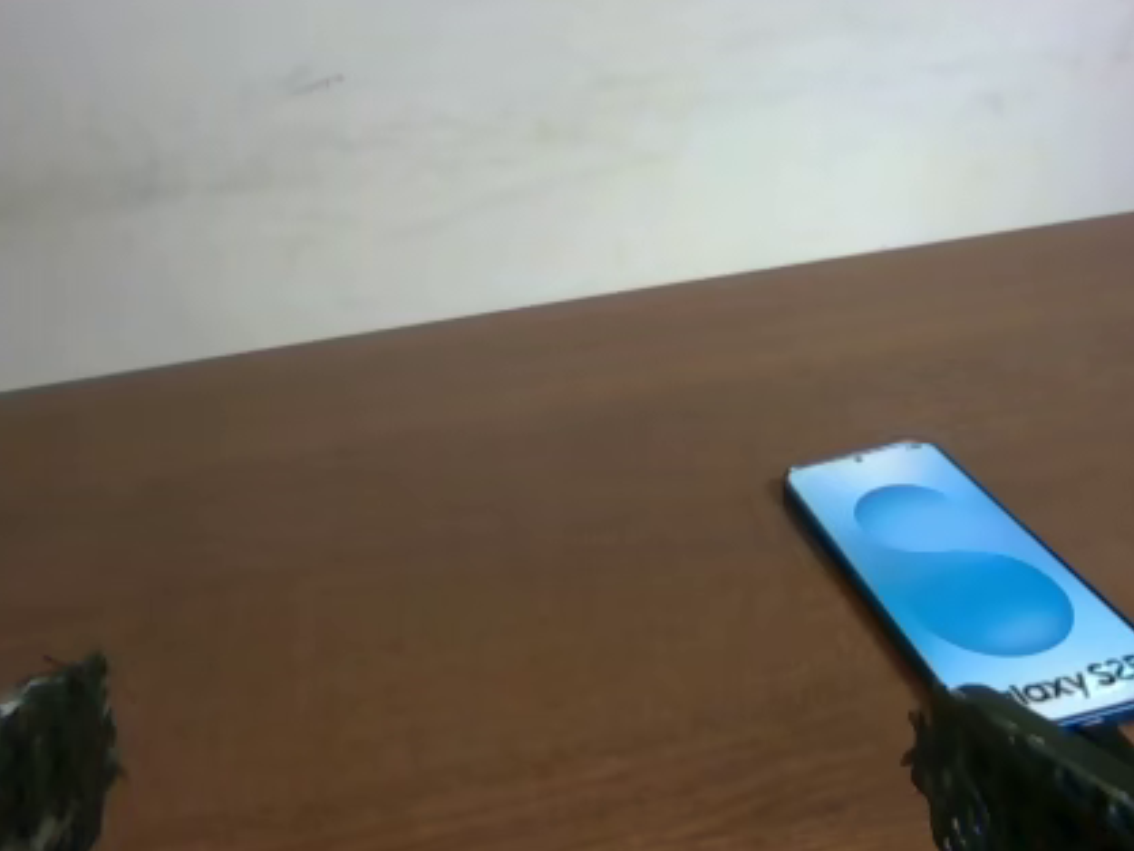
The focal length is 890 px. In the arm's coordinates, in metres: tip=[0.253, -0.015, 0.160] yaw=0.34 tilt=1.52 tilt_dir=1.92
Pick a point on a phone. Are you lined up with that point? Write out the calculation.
Phone: at (999, 618)
Where the gripper would land if lowered straight down: below the image
Offset right in the image: about 0.148 m
Offset up in the image: about 0.173 m
Image right, in the arm's axes = (cos(yaw), sin(yaw)) = (cos(0.34), sin(0.34)) = (0.943, 0.333)
Image up, in the arm's axes = (-sin(yaw), cos(yaw)) = (-0.333, 0.943)
Move = offset right * image right + offset up * image up = 0.148 * (0.943, 0.333) + 0.173 * (-0.333, 0.943) = (0.082, 0.212) m
Target = tip + move = (0.253, -0.015) + (0.082, 0.212) = (0.335, 0.197) m
Length of the move = sqrt(0.082^2 + 0.212^2) = 0.227 m
Lined up (within 0.02 m)? 0.227 >= 0.02, so no
